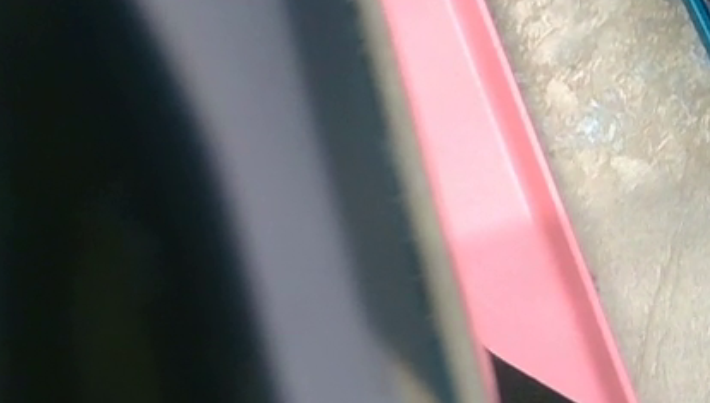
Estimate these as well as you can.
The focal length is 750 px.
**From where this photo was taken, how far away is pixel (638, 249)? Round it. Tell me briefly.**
Pixel (638, 249) sits about 24cm away.

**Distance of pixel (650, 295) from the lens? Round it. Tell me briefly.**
24cm from the camera.

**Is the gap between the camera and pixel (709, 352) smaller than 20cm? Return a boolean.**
False

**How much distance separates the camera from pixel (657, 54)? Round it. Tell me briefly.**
25cm from the camera.

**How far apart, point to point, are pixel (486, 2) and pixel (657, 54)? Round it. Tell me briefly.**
Roughly 6cm.

